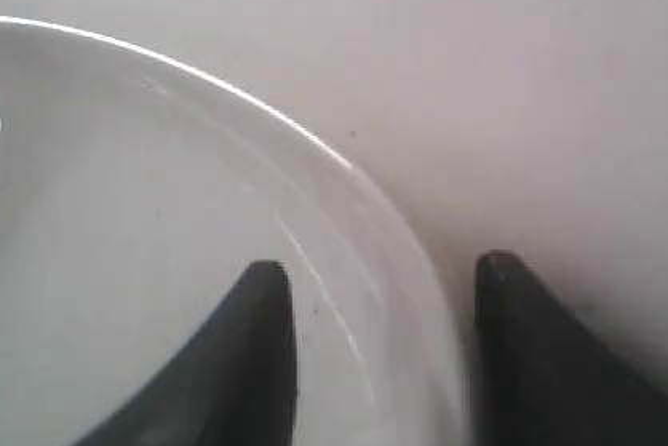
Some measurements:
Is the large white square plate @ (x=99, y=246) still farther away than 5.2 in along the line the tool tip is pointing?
no
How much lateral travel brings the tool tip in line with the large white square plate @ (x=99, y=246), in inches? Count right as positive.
-2.3
